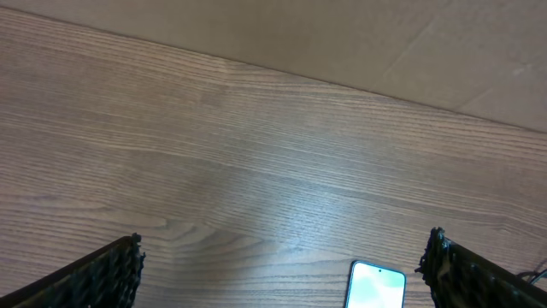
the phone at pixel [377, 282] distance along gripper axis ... 18.8 cm
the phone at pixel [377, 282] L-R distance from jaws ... right: 13.9 cm
